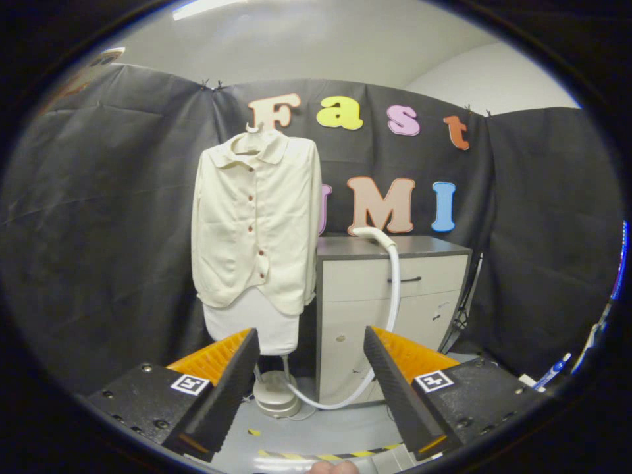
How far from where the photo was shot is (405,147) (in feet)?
3.206

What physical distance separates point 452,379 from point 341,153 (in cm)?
106.1

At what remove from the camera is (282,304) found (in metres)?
0.631

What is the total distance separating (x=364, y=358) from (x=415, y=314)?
0.280 meters

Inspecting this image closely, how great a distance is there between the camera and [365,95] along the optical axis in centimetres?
92.1

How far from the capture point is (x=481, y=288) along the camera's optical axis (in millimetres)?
1197

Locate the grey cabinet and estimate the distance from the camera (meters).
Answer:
(351,290), 0.630 meters

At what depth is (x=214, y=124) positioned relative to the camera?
2.930 feet

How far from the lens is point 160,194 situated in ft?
2.220

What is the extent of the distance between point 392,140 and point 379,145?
0.272 ft

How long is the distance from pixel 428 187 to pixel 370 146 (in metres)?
0.395

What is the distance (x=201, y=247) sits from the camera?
0.652 meters

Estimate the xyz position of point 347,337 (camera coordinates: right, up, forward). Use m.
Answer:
(0.111, -0.397, 0.665)

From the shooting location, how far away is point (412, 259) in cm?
62.0

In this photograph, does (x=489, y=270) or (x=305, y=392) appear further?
(x=489, y=270)

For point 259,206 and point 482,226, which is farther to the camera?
point 482,226

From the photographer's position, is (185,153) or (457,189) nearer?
(185,153)

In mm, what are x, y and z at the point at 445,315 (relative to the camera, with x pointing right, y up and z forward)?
(506, -346, 678)
